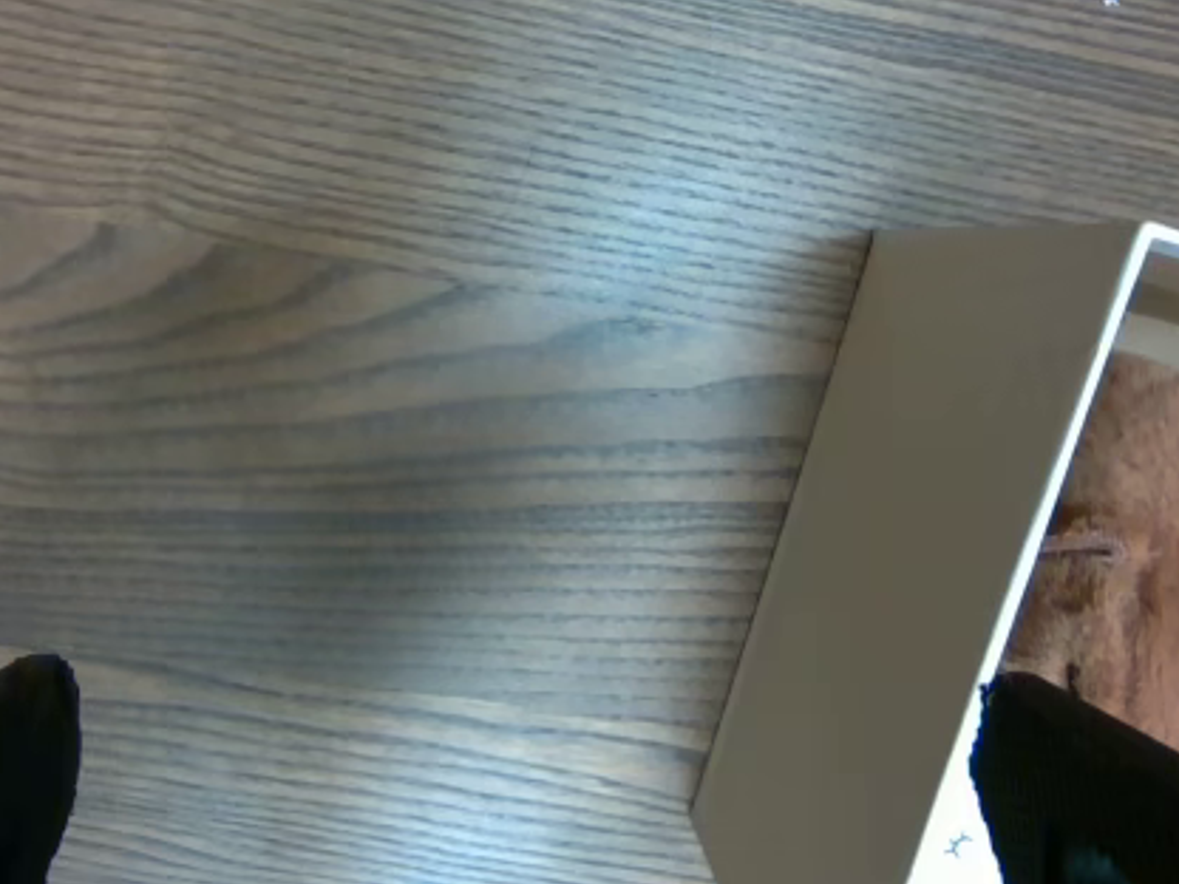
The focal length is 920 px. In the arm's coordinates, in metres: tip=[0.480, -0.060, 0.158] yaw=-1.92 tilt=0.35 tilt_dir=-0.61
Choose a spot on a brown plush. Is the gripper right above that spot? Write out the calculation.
Brown plush: pixel (1174, 602)
Going straight down, the gripper lands at: (474, 428)
Offset right in the image ≈ 0.126 m
Offset up in the image ≈ -0.015 m
Image right, in the arm's axes = (cos(yaw), sin(yaw)) = (cos(-1.92), sin(-1.92)) = (-0.342, -0.940)
Image up, in the arm's axes = (-sin(yaw), cos(yaw)) = (0.940, -0.342)
Move = offset right × image right + offset up × image up = 0.126 × (-0.342, -0.940) + (-0.015) × (0.940, -0.342) = (-0.057, -0.113) m
Target = tip + move = (0.480, -0.060) + (-0.057, -0.113) = (0.423, -0.173) m
Length of the move = √((-0.057)² + (-0.113)²) = 0.127 m
Lined up (within 0.02 m)? 0.127 ≥ 0.02, so no
